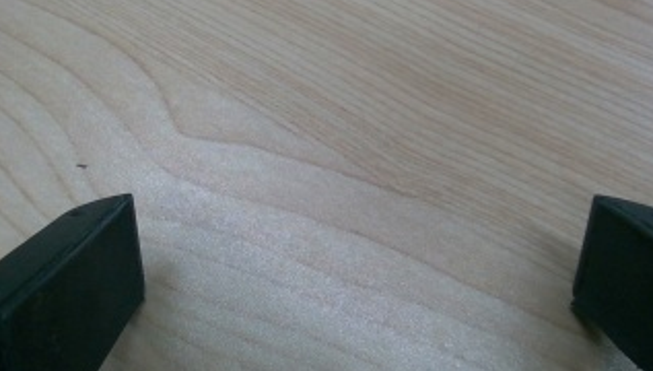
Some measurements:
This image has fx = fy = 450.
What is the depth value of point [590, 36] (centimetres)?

about 13.0 cm

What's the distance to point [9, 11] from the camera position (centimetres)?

about 13.2 cm

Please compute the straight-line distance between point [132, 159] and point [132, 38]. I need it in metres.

about 0.041 m

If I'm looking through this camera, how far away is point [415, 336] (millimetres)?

about 93 mm

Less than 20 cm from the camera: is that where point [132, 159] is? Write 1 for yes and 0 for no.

1

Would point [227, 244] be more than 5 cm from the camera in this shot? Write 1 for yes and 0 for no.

1

